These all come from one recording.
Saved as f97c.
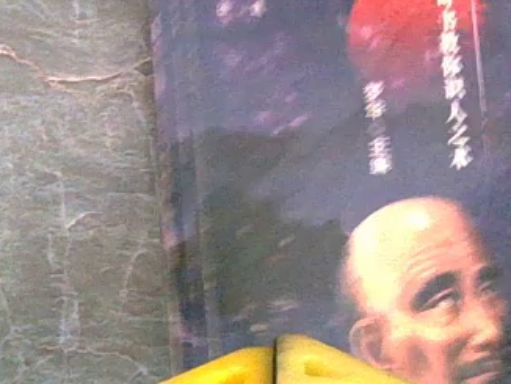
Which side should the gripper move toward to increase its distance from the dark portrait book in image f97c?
left
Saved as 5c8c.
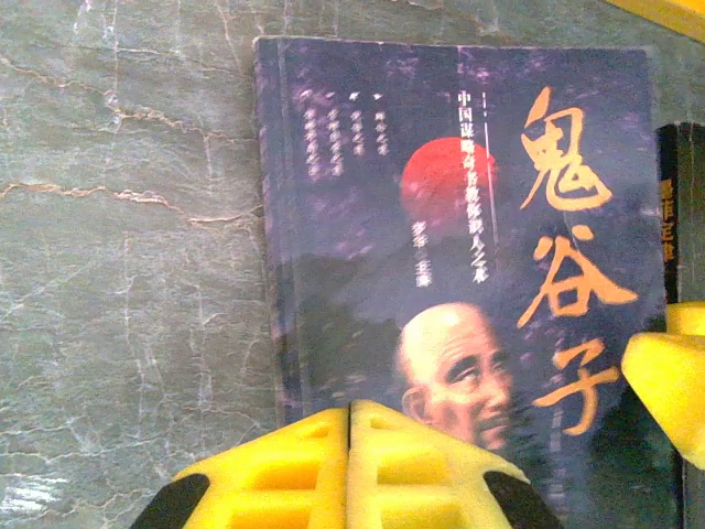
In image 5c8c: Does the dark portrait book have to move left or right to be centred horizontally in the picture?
left
